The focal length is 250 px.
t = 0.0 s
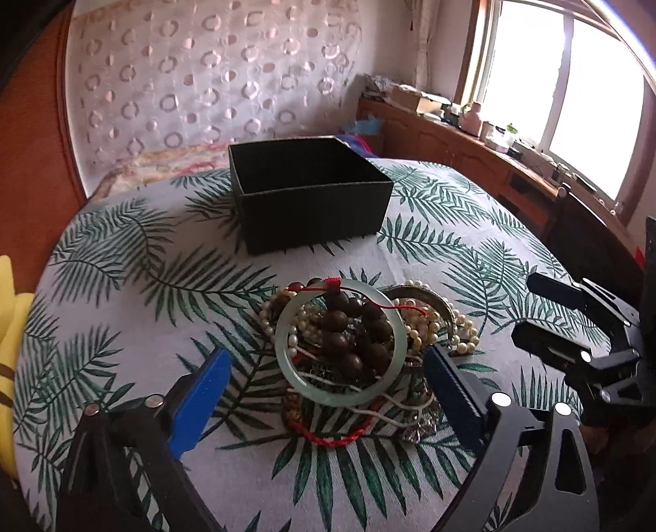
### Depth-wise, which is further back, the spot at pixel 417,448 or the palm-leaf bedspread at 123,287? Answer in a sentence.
Of the spot at pixel 417,448 and the palm-leaf bedspread at 123,287, the more remote from the camera is the palm-leaf bedspread at 123,287.

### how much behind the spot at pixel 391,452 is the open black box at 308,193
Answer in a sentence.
Taking the spot at pixel 391,452 as the reference, the open black box at 308,193 is farther away by 6.2 cm.

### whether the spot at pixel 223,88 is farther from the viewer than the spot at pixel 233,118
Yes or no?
No.

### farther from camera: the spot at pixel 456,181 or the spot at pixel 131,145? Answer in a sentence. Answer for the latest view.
As for the spot at pixel 456,181 and the spot at pixel 131,145, the farther away is the spot at pixel 131,145.

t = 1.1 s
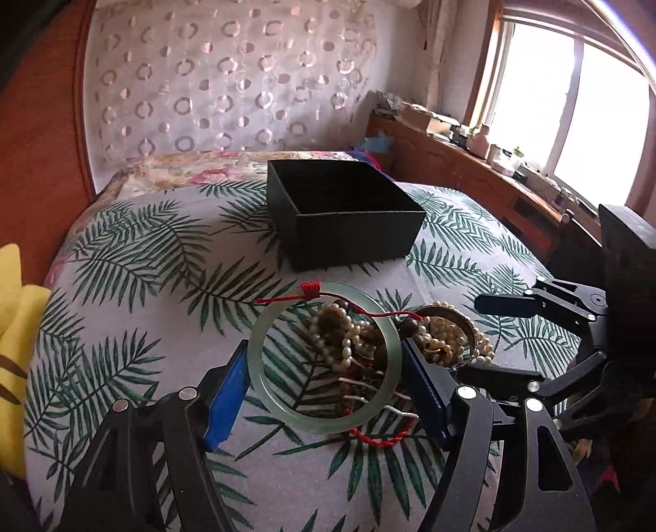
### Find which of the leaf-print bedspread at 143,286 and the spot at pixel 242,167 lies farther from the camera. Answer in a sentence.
From the camera's viewpoint, the farther of the leaf-print bedspread at 143,286 and the spot at pixel 242,167 is the spot at pixel 242,167.

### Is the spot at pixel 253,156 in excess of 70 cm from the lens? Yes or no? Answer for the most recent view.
Yes.

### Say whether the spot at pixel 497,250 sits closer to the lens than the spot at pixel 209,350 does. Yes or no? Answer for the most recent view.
No.

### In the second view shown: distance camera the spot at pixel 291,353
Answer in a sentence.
The depth of the spot at pixel 291,353 is 16.0 cm.

